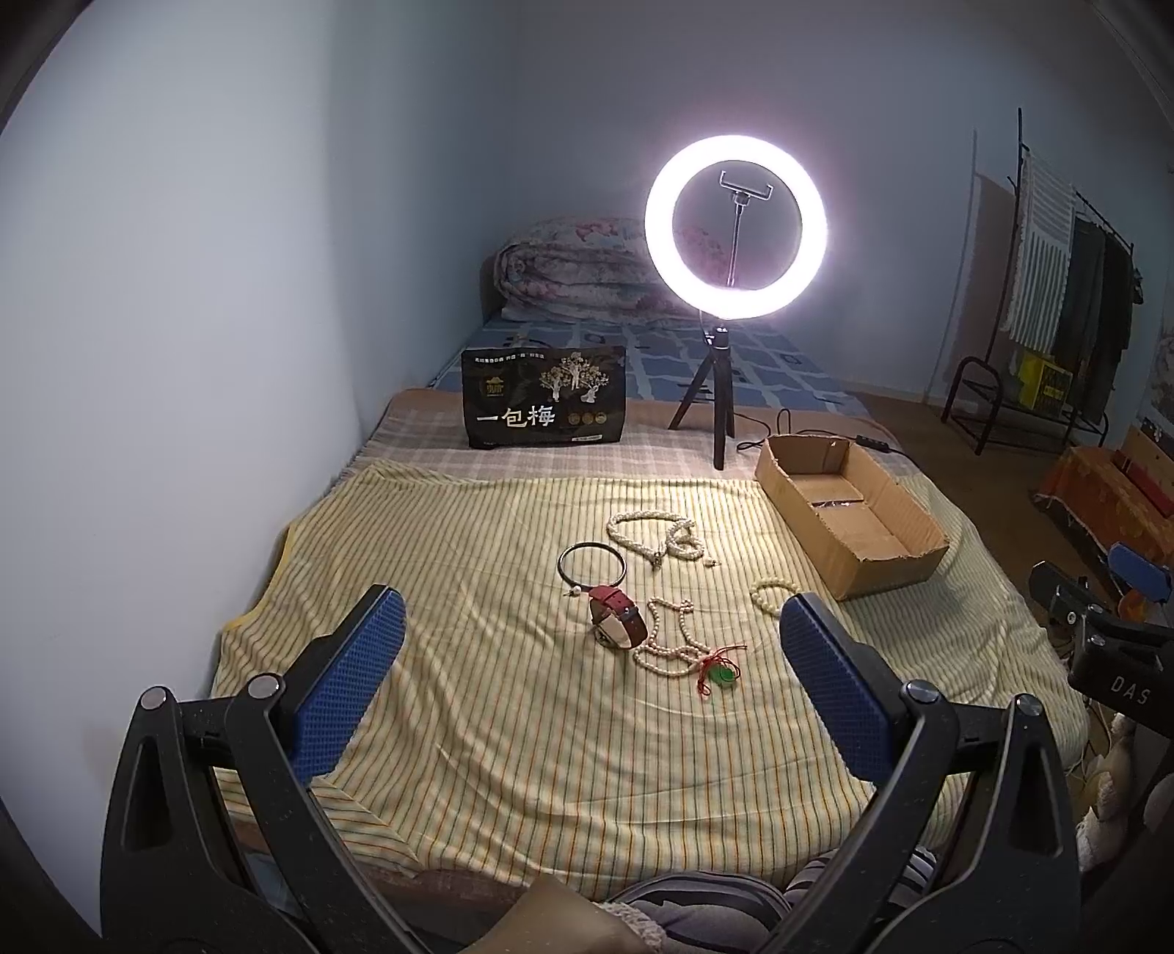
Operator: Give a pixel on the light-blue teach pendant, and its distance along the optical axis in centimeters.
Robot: Light-blue teach pendant not found
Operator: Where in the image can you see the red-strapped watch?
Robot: (617,624)
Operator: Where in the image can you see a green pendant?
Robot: (723,674)
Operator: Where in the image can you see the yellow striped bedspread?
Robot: (478,720)
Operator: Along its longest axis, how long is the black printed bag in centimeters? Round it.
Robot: 24 centimeters
